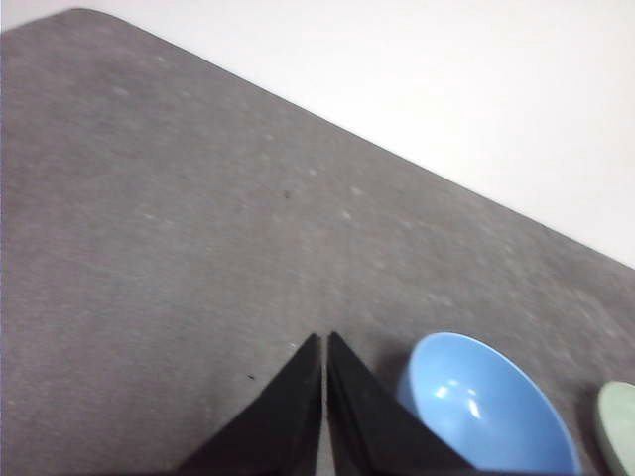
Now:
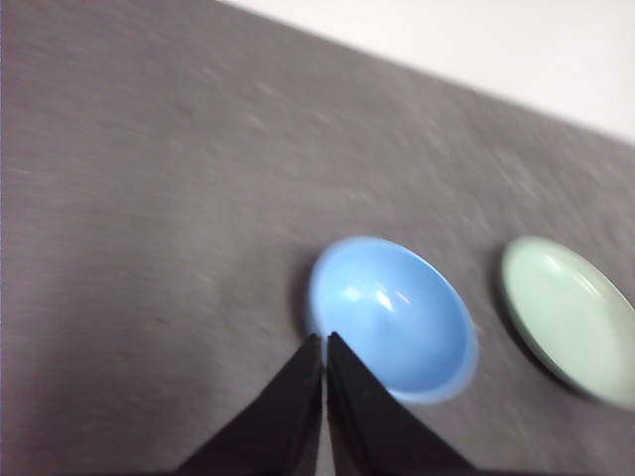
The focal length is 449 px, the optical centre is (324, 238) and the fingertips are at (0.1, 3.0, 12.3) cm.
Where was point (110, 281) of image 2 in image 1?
[208, 326]
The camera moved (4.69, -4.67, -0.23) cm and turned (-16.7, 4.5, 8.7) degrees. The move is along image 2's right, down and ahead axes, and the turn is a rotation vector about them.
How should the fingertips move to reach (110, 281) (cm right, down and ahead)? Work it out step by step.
In image 1: (208, 326)
Lens distortion: small
Corrected for the turn = (208, 326) rotated by (16.7, -4.5, -8.7) degrees = (177, 214)
Parallax in x = 177 - 110 = 67 px
Pixels from centre = 177 - 324 = -147 px
Depth = (focal length * move right - pixels from centre * move ahead) / parallax = (449 * 4.69 - (-147) * (-0.23)) / 67 = (2105.81 - 33.81) / 67 = 2072 / 67 = 30.9 cm
Right of the camera = (x - centre x) * depth / focal length = (110 - 324) * 30.9 / 449 = -14.7 cm
Down from the camera = (y - centre y) * depth / focal length = (281 - 238) * 30.9 / 449 = 3.0 cm
From the fingertips = (right, down, depth) - fingertips = (-14.7, 3.0, 30.9) - (0.1, 3.0, 12.3) = (-14.8, 0.0, 18.6) cm
Would closing now pinch that exact spot? no
